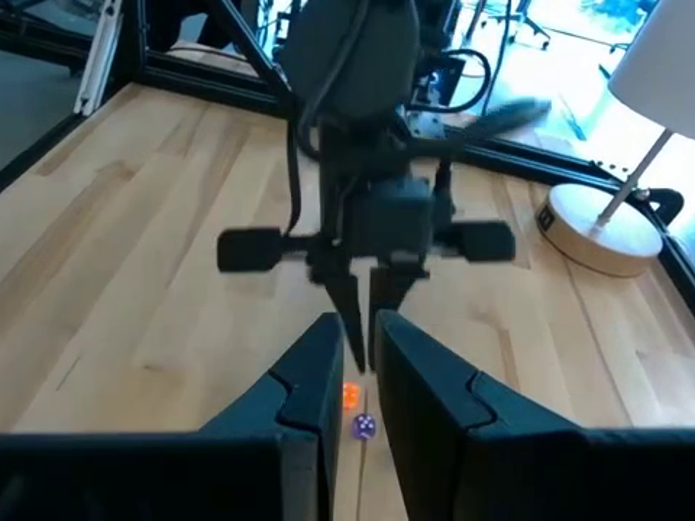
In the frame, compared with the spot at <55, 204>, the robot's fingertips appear lower.
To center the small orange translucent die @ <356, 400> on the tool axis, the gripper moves 14 mm right and 167 mm down.
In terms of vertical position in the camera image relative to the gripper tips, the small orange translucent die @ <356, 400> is further down.
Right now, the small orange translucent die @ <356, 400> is 259 mm from the gripper tips.
